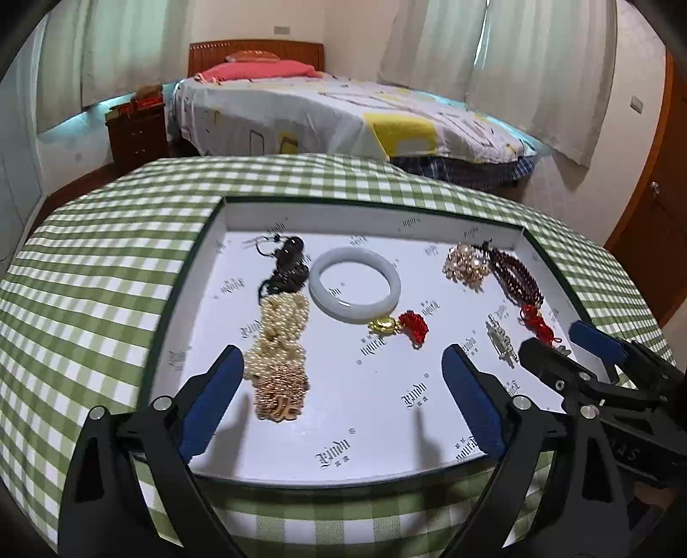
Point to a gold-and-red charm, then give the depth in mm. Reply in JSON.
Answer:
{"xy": [399, 325], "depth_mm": 178}

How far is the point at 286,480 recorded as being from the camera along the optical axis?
0.100m

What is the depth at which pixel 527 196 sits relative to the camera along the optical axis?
1346 mm

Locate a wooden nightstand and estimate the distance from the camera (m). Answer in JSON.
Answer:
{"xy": [138, 133], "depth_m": 1.211}

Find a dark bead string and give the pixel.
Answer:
[288,266]

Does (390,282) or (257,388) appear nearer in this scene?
(257,388)

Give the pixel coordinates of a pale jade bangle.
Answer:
(354, 283)

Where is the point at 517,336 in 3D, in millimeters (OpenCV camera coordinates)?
(146, 50, 185)

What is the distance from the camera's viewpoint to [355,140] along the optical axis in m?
0.432

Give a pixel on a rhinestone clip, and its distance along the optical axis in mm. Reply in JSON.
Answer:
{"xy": [501, 339], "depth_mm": 179}

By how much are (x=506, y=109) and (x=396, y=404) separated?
1752 millimetres

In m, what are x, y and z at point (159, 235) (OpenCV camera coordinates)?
(-0.183, -0.041, 0.216)

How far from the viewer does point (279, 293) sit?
17.8cm

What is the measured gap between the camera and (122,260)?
0.185 meters

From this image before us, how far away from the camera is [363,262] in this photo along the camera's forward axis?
22.0 centimetres

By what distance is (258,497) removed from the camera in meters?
0.092

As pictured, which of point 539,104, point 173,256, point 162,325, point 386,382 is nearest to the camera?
point 162,325

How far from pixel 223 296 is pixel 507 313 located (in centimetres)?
23.4

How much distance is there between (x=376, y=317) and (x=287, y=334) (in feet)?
0.208

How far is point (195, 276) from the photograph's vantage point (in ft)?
0.532

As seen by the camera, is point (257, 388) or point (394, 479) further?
point (257, 388)

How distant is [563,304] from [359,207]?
0.229 metres

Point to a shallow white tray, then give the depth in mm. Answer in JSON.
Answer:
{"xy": [494, 238], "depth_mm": 265}
